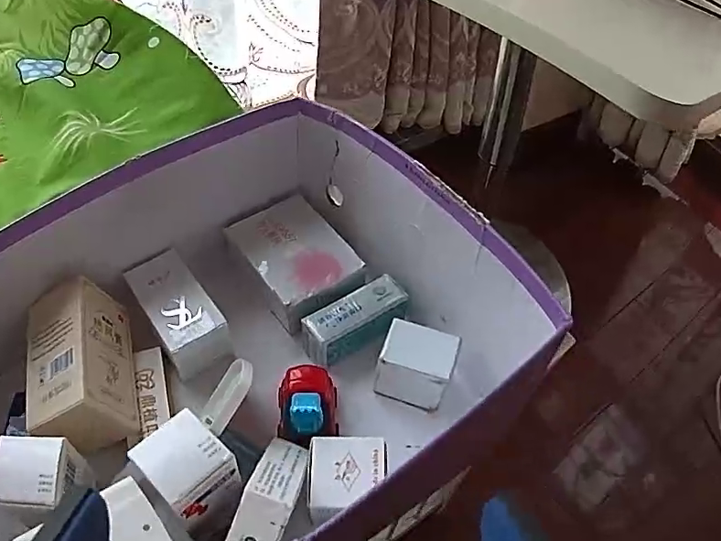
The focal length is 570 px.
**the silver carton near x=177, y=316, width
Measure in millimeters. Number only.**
42

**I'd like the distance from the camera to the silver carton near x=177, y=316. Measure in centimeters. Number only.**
35.9

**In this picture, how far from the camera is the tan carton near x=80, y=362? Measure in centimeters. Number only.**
30.5

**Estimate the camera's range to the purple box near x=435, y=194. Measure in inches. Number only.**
12.3

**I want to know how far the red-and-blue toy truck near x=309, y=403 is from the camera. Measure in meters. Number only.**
0.310

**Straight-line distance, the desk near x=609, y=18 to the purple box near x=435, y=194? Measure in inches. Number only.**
7.2

